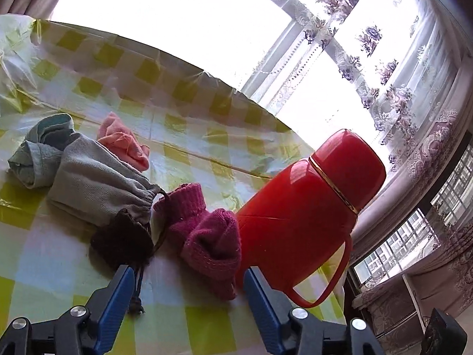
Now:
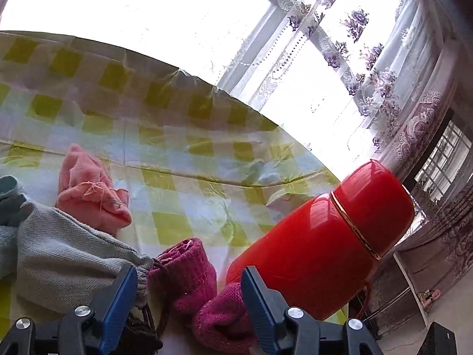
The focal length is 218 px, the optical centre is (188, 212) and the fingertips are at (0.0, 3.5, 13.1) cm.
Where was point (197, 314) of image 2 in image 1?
[188, 235]
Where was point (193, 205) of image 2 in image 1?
[203, 178]
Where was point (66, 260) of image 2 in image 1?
[96, 169]
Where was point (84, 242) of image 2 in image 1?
[111, 165]
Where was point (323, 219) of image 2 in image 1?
[302, 174]
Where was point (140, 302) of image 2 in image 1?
[144, 218]
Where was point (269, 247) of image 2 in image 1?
[257, 202]
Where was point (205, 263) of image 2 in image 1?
[200, 200]
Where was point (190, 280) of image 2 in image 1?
[187, 209]
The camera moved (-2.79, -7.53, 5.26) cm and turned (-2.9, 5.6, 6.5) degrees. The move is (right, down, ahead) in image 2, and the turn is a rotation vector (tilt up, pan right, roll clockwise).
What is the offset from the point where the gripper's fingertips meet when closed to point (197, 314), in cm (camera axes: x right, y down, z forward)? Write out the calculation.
Match in image 1: (188, 235)
Lens distortion: too large to triangulate
Estimated depth ≈ 17.6 cm
Right of the camera ≈ 0.8 cm
Down from the camera ≈ 8.9 cm
From the fingertips = (right, down, depth) - fingertips = (0.8, 8.9, 17.6) - (0.0, 3.5, 13.1) = (0.8, 5.4, 4.5) cm
Would the fingertips close on that exact spot? no
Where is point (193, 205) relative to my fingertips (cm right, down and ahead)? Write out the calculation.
Match in image 1: (203, 178)
Lens distortion: small
Corrected for the turn = (203, 178) rotated by (2.9, -5.6, -6.5) degrees = (177, 166)
Shift in y = 166 - 205 = -39 px
Pixels from centre = 166 - 212 = -46 px
Depth = (focal length * move down - pixels from centre * move ahead) / shift = (218 * (-7.53) - (-46) * 5.26) / (-39) = (-1641.54 - (-241.96)) / (-39) = -1399.58 / (-39) = 35.9 cm
Right of the camera = (x - centre x) * depth / focal length = (193 - 188) * 35.9 / 218 = 0.8 cm
Down from the camera = (y - centre y) * depth / focal length = (205 - 212) * 35.9 / 218 = -1.2 cm
From the fingertips = (right, down, depth) - fingertips = (0.8, -1.2, 35.9) - (0.0, 3.5, 13.1) = (0.8, -4.7, 22.8) cm
Would the fingertips close on that exact spot? no
